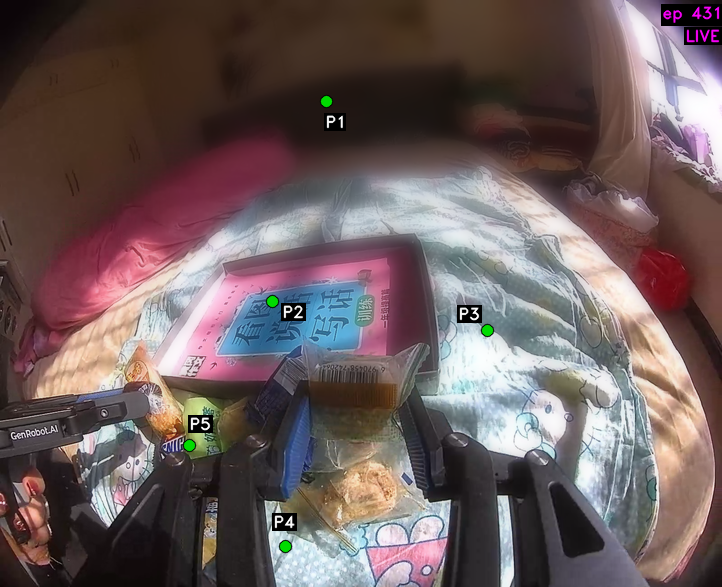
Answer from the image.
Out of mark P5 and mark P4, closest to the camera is mark P4.
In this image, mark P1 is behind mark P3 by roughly 53.7 inches.
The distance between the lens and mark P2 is 13.5 inches.
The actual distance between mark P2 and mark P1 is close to 80.4 inches.
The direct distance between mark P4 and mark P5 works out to 4.5 inches.
